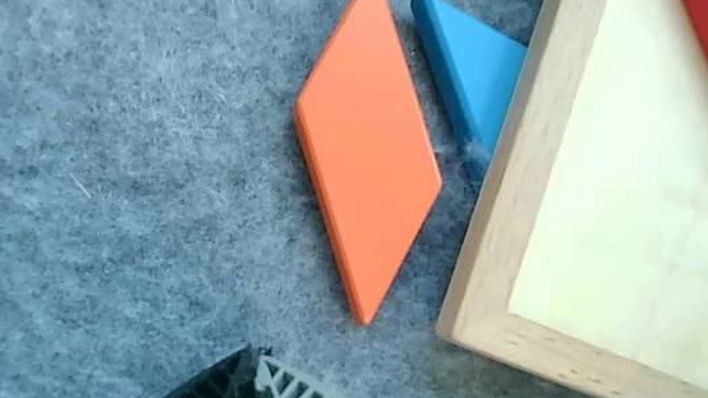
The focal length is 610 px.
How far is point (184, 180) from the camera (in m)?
0.13
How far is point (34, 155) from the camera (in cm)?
12.7
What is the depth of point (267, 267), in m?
0.13
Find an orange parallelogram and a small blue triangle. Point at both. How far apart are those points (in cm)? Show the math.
Orange parallelogram: pixel (368, 173), depth: about 12.6 cm
Small blue triangle: pixel (474, 65), depth: about 13.0 cm
Difference in the image plane: about 3.3 cm
Depth difference = 13.0 - 12.6 = 0.4 cm
Distance = sqrt(difference in the image plane^2 + depth difference^2) = sqrt(3.3^2 + 0.4^2) = 3.3 cm
